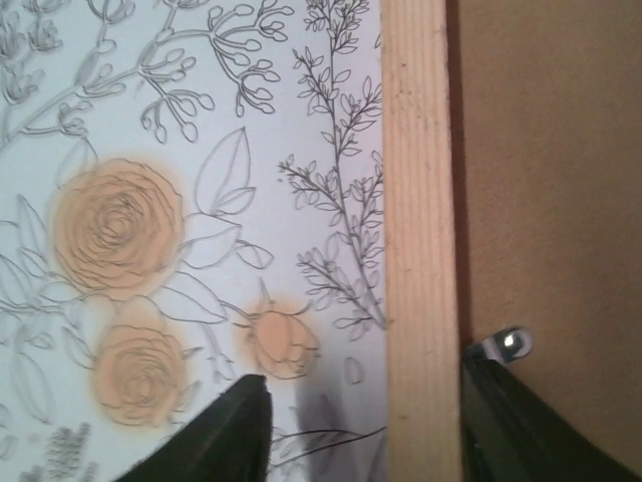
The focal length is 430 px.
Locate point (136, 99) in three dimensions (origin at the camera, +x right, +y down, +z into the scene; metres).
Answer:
(-0.053, -0.041, 0.128)

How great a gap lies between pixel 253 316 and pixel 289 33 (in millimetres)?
80

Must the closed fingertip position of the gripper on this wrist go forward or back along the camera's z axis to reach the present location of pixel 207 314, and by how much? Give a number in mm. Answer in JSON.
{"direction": "forward", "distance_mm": 24}

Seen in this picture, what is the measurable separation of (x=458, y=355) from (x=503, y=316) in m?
0.018

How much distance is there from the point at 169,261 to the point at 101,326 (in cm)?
2.6

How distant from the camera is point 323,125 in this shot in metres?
0.119

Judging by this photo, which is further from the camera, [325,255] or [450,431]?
[325,255]

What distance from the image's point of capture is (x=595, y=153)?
0.106 meters

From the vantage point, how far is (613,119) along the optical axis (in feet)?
0.346

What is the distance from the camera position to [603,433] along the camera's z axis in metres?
0.099

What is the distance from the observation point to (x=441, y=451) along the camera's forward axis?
3.65 inches

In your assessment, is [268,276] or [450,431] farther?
[268,276]

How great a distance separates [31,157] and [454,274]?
12.4cm

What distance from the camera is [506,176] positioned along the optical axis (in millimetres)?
108

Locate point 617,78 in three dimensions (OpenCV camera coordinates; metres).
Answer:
(0.077, -0.042, 0.106)

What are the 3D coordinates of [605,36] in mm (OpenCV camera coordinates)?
(75, -54, 107)

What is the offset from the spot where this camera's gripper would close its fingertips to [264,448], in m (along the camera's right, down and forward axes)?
(-0.021, 0.009, -0.004)

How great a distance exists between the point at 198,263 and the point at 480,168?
0.262 feet

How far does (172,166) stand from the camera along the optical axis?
12.4 centimetres

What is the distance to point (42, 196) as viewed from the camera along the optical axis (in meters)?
0.129

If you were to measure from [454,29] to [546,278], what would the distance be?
70 millimetres

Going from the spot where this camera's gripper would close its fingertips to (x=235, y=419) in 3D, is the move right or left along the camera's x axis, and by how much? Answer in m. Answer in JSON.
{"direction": "left", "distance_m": 0.024}

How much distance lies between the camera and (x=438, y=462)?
92 millimetres

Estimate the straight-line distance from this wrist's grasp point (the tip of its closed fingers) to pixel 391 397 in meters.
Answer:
0.007

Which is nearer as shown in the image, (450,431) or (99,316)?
(450,431)
